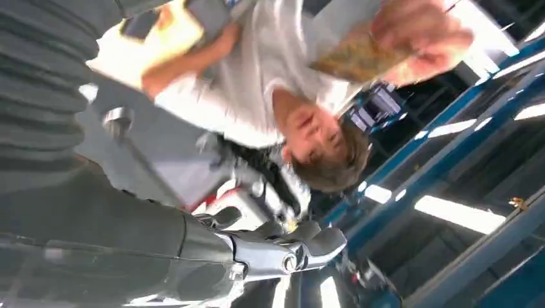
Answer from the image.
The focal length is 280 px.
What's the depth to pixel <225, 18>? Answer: 0.65 m
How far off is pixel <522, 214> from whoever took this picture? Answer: 1.92 m
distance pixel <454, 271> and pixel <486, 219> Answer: 0.59 m
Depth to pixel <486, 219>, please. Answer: 2.24 m
